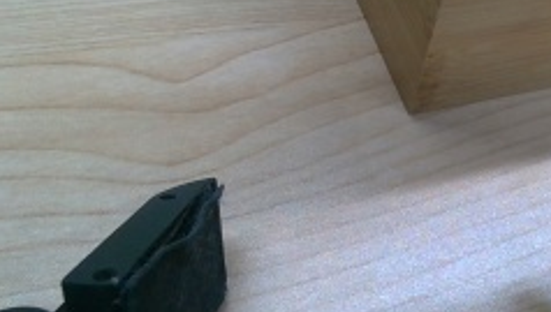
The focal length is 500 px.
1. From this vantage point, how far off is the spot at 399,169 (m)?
0.118 m
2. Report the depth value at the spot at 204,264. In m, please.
0.081 m
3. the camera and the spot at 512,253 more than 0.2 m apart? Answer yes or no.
no
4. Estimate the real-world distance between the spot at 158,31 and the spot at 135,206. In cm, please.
5.4 cm
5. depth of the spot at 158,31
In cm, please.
14.6 cm
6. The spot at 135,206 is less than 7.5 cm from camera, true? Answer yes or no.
no
